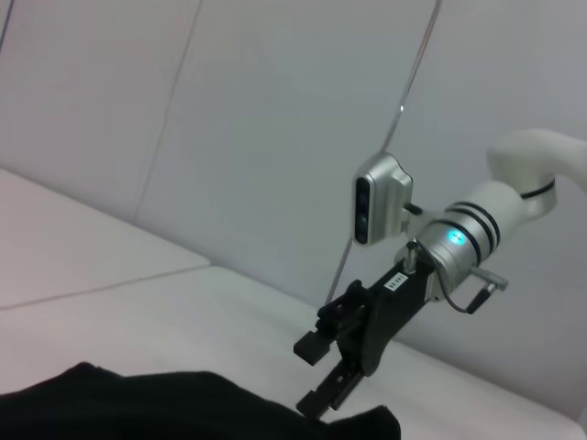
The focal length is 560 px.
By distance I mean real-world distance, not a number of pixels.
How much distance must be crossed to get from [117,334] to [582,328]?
0.631 meters

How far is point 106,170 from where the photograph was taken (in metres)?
0.994

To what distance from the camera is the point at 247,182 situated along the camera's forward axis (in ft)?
3.020

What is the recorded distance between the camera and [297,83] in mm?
885

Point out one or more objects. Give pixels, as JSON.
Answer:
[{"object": "shirt", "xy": [184, 407]}]

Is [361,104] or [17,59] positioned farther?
[17,59]

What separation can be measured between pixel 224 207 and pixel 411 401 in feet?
1.475

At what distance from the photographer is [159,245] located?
36.33 inches

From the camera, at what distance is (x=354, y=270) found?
0.879 m

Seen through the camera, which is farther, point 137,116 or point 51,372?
point 137,116

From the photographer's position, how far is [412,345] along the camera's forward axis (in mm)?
854

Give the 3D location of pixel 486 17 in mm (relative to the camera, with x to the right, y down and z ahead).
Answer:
(282, -292, 801)

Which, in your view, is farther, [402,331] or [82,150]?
[82,150]

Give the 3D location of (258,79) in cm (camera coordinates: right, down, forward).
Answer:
(-4.7, -23.3, 90.3)

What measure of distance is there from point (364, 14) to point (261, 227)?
1.203 feet

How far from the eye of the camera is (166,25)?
3.090ft

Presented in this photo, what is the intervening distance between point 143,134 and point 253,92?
0.211m

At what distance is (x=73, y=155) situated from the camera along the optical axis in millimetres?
1011
